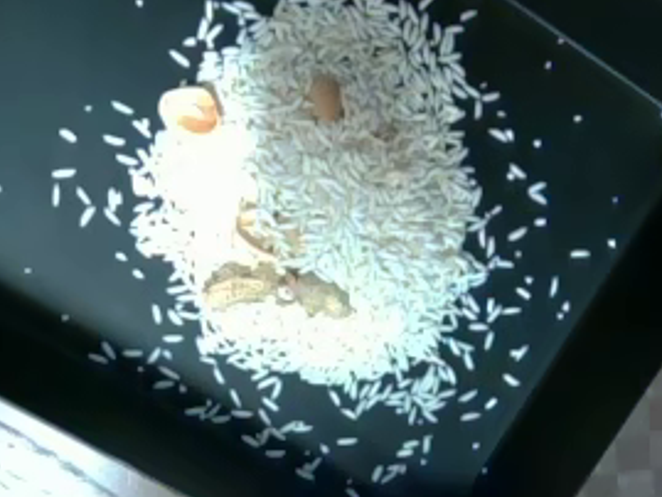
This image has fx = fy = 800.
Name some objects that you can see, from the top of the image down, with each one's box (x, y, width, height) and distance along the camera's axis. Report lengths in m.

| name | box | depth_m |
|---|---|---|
| brown nut | [308, 74, 37, 49] | 0.246 |
| brown nut | [158, 86, 61, 49] | 0.244 |
| brown nut | [236, 202, 69, 59] | 0.251 |
| brown nut | [204, 263, 77, 47] | 0.253 |
| brown nut | [285, 273, 67, 44] | 0.256 |

